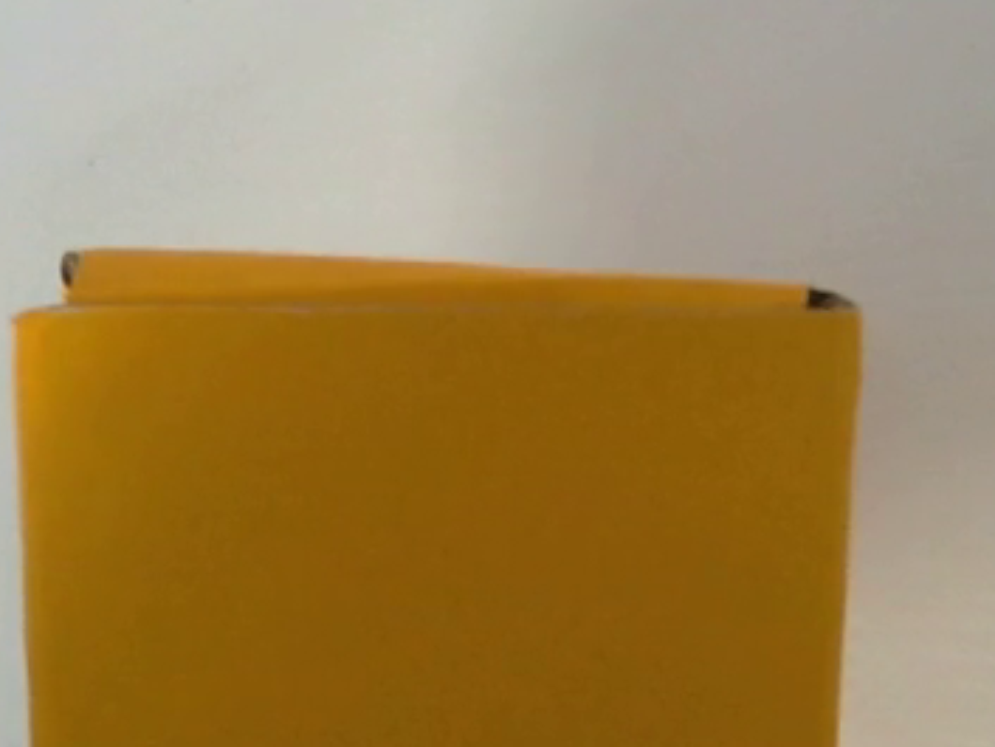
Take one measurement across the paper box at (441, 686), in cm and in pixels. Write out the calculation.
True size ≈ 4.2 cm
Edge pixels: (29, 686), (838, 686)
Apparent size = 838 - 29 = 809 px
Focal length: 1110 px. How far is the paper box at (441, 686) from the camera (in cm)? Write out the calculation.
Depth = focal length * true size / apparent size = 1110 * 4.2 / 809 = 5.8 cm
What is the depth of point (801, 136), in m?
0.212
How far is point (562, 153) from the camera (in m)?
0.254
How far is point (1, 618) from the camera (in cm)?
49.6
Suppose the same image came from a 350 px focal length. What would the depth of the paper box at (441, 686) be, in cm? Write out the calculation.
Depth = focal length * true size / apparent size = 350 * 4.2 / 809 = 1.8 cm
